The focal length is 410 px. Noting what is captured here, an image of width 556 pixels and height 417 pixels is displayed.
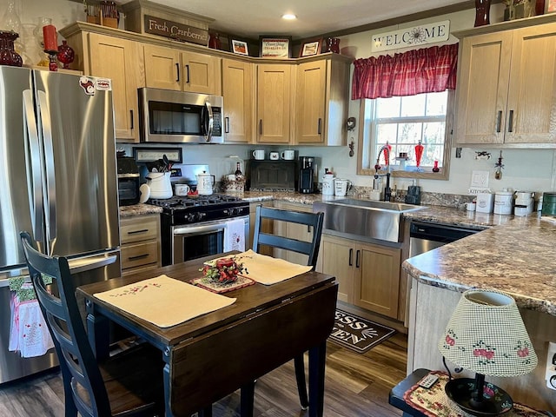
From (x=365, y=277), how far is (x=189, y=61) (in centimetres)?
243

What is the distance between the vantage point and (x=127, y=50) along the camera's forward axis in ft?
10.7

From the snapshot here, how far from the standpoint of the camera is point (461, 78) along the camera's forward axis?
3027 mm

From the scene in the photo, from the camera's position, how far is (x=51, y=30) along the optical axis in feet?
9.13

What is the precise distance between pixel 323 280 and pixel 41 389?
1.89m

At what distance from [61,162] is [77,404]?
1.51 m

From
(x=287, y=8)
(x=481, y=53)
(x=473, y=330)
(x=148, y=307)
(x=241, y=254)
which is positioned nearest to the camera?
(x=473, y=330)

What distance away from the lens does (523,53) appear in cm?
274

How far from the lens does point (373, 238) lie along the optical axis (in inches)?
127

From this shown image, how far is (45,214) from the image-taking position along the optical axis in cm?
244

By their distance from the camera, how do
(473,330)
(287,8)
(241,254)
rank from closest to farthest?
(473,330) < (241,254) < (287,8)

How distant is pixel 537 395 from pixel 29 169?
265cm

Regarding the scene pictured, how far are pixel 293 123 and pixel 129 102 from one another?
164 cm

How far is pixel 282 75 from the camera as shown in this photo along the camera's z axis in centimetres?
415

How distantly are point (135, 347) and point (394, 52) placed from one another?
328cm

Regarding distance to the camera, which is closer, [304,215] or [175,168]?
[304,215]

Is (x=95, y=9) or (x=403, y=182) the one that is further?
(x=403, y=182)

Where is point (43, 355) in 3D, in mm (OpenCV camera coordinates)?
(-1464, 921, 2551)

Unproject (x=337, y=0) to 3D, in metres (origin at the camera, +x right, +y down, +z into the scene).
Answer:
(0.47, -1.65, 3.24)

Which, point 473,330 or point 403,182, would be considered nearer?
point 473,330

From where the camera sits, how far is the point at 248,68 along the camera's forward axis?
4117 mm

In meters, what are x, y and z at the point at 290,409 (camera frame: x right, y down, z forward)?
(0.07, 1.11, 2.25)

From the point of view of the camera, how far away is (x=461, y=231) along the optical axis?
2771 millimetres
